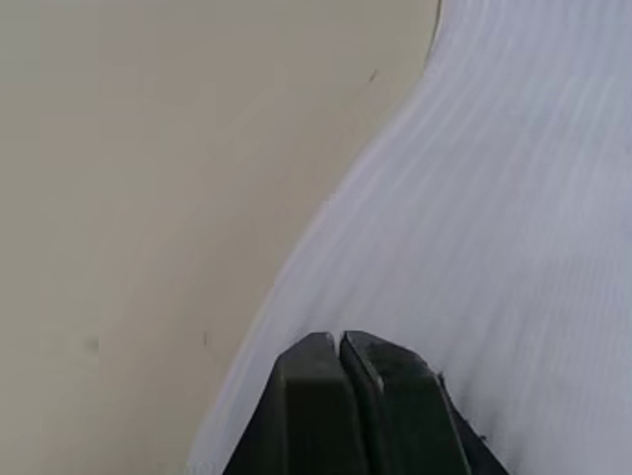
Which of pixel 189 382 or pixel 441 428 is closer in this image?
pixel 441 428

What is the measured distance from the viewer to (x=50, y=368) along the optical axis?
0.106 metres

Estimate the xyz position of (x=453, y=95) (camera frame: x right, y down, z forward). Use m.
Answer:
(0.024, -0.025, 0.133)

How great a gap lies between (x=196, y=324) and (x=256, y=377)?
14 millimetres

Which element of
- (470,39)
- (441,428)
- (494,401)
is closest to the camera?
(441,428)

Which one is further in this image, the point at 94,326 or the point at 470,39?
the point at 470,39

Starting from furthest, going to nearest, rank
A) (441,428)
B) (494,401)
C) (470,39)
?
(470,39)
(494,401)
(441,428)

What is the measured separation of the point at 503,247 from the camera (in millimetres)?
109

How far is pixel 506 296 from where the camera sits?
103mm

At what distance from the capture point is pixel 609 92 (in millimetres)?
136

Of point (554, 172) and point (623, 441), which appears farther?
point (554, 172)

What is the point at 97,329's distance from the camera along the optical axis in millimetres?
110

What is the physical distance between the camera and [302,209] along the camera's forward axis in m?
0.122

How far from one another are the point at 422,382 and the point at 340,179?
0.187 feet

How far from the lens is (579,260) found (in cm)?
10.8

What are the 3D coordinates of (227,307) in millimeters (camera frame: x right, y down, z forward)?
(-14, 11, 110)

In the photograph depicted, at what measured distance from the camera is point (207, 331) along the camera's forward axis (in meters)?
0.108

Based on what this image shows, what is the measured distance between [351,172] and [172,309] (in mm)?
38

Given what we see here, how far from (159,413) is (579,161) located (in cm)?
7.8

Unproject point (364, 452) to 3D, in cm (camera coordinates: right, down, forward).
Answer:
(0.4, 2.0, 6.6)

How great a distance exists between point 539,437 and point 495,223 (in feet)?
0.114

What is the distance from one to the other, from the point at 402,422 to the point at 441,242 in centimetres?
4.5

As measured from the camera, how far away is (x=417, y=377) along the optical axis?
74 millimetres
